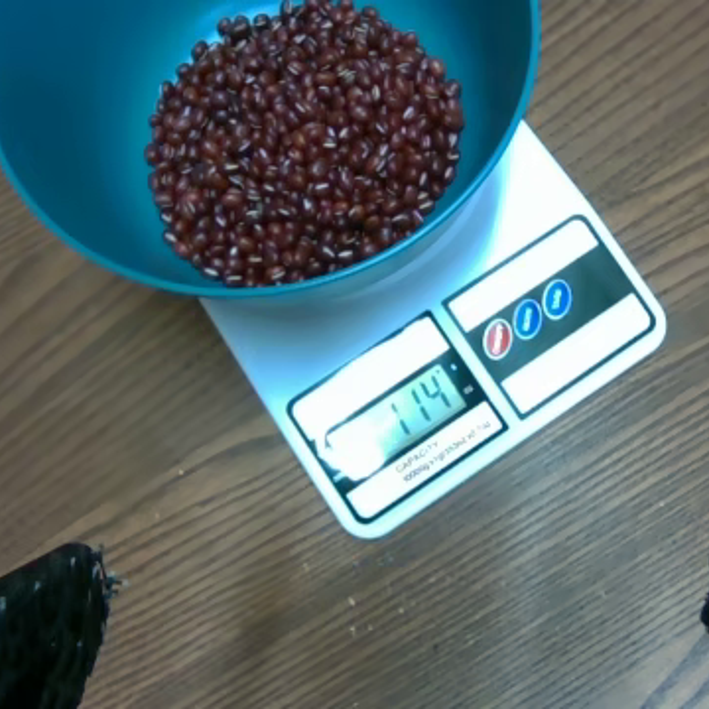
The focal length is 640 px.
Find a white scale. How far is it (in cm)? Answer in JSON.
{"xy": [408, 375], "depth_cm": 24.9}
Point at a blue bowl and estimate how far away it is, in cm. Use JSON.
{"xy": [81, 58], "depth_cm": 22.0}
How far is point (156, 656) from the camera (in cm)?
25.0
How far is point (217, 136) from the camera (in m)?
0.240
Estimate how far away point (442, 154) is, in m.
0.237
